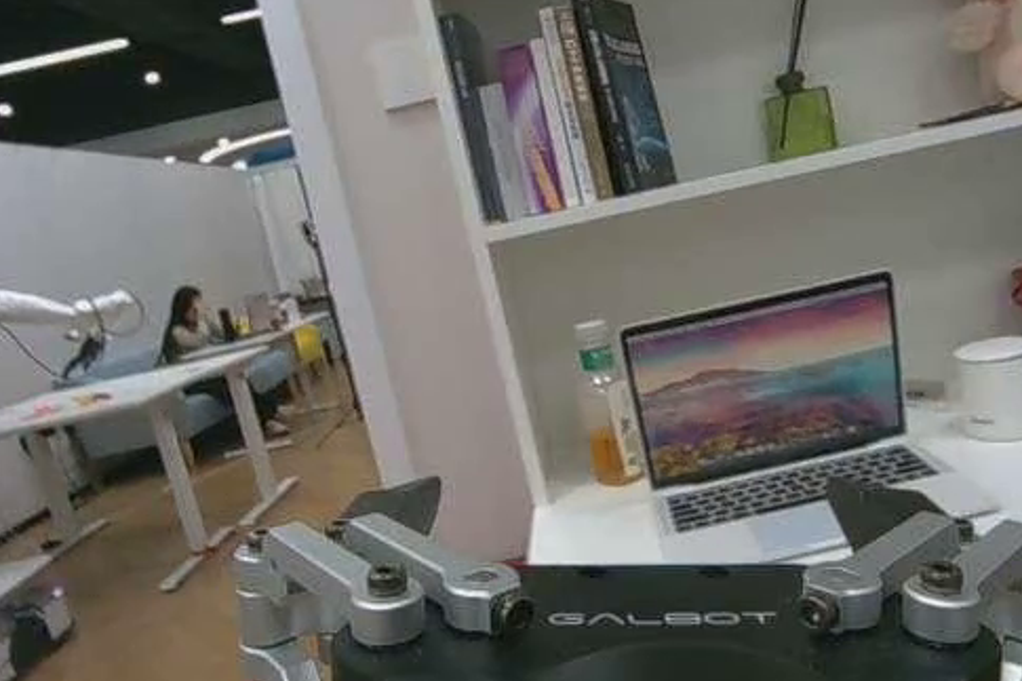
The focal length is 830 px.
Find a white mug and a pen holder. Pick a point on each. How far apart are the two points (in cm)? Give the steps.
White mug: pixel (1014, 395), depth ≈ 86.4 cm
Pen holder: pixel (812, 133), depth ≈ 113.9 cm
Difference across the image ≈ 35.7 cm
Depth difference = 113.9 - 86.4 = 27.5 cm
Total distance = sqrt(difference across the image^2 + depth difference^2) = sqrt(35.7^2 + 27.5^2) = 45.1 cm
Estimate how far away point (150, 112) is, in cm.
542.5
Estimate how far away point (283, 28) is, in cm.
113.5
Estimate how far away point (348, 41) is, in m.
1.150
